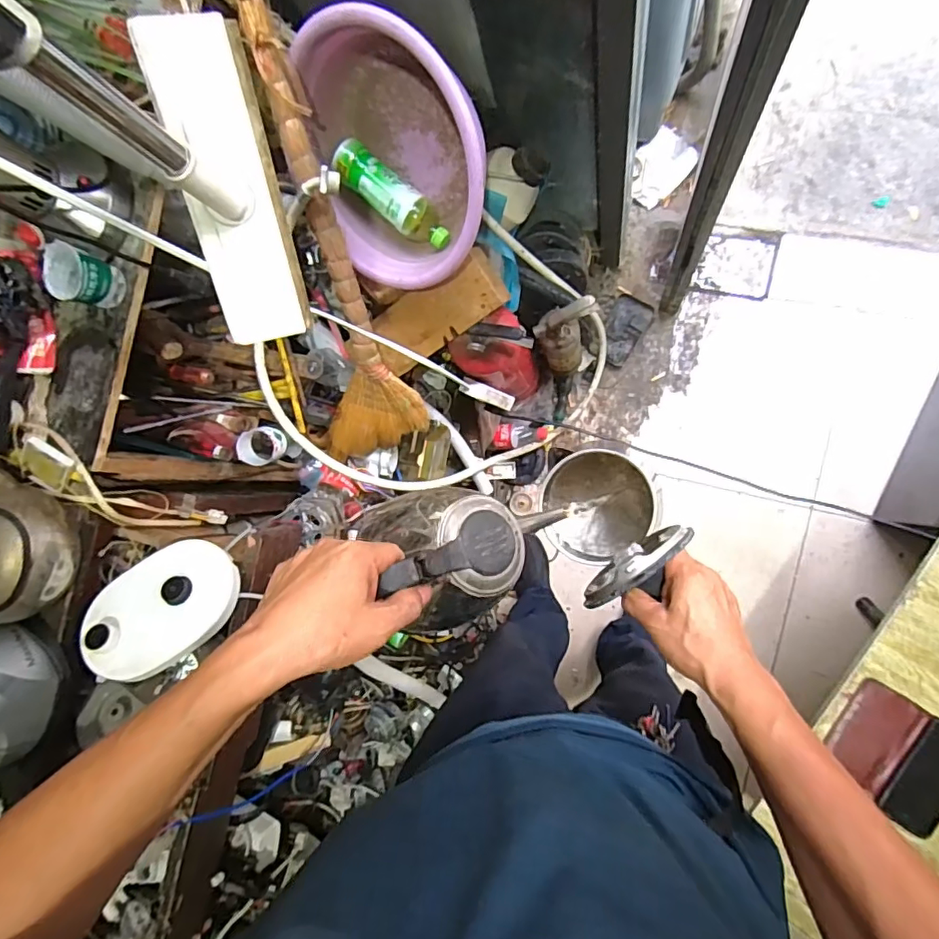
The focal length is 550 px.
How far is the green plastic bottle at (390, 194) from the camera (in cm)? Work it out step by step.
Endpoints: (335, 149), (447, 245)
Real size: about 22.9 cm
Size in the image = sqrt((447 - 335)^2 + (245 - 149)^2) = 148 px
Depth = focal length * real size / size in the image = 550 * 22.9 / 148 = 85.1 cm
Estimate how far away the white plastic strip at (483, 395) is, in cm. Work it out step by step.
Endpoints: (458, 383), (513, 405)
Real size: about 11.9 cm
Size in the image = sqrt((513 - 458)^2 + (405 - 383)^2) = 59 px
Depth = focal length * real size / size in the image = 550 * 11.9 / 59 = 110.9 cm
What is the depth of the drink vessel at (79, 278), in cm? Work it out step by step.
Endpoints: (41, 257), (124, 297)
Real size: about 11.2 cm
Size in the image = sqrt((124 - 41)^2 + (297 - 257)^2) = 92 px
Depth = focal length * real size / size in the image = 550 * 11.2 / 92 = 67.0 cm
